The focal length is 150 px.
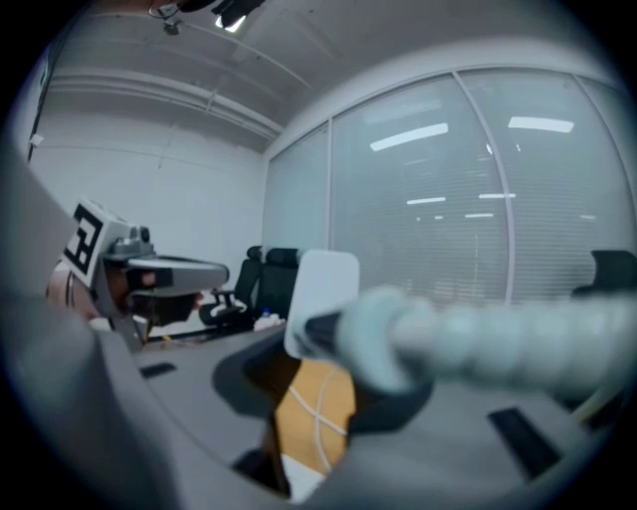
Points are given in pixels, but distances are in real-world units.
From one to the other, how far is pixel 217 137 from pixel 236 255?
1639mm

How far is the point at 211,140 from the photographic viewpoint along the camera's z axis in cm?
144.4

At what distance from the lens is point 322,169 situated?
1.181 meters

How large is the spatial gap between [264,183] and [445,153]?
6.559 ft

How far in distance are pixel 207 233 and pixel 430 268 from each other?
210.5 centimetres

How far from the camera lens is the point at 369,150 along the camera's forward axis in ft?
2.930

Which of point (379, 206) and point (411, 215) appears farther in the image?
point (379, 206)

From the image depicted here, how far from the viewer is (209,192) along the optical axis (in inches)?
59.62

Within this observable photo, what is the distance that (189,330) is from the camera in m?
1.342

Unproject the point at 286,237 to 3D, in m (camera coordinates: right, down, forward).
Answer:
(-0.350, -0.144, 1.491)

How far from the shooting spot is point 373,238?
0.878 m

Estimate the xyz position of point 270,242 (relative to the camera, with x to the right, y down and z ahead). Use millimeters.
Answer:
(-591, -108, 1701)

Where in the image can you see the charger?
(320, 290)

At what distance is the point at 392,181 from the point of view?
79.5 cm

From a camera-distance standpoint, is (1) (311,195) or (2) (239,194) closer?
(1) (311,195)

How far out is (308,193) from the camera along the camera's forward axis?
1290 millimetres

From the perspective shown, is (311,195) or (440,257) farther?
(311,195)

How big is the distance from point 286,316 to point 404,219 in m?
1.080
